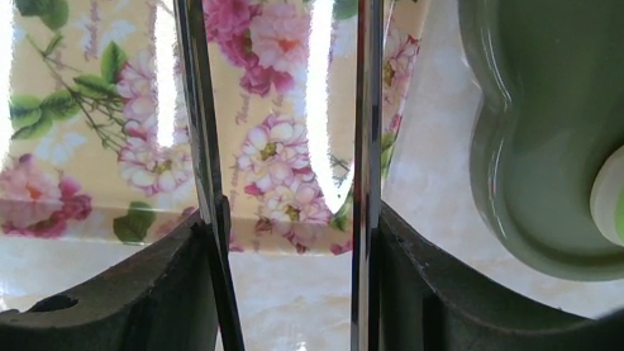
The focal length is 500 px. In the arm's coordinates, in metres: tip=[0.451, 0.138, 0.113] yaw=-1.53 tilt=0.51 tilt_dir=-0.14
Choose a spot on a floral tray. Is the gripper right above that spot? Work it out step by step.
Floral tray: at (46, 126)
Spot straight below the gripper: (279, 113)
Gap right in the image ~ -0.105 m
Gap up in the image ~ -0.004 m
Image right, in the arm's axes = (cos(yaw), sin(yaw)) = (cos(-1.53), sin(-1.53)) = (0.041, -0.999)
Image up, in the arm's axes = (-sin(yaw), cos(yaw)) = (0.999, 0.041)
Move = gap right * image right + gap up * image up = -0.105 * (0.041, -0.999) + (-0.004) * (0.999, 0.041) = (-0.008, 0.105) m
Target = tip + move = (0.451, 0.138) + (-0.008, 0.105) = (0.443, 0.243) m
Distance to move = sqrt((-0.008)**2 + 0.105**2) = 0.105 m
Lined up (within 0.02 m)? 0.105 >= 0.02, so no
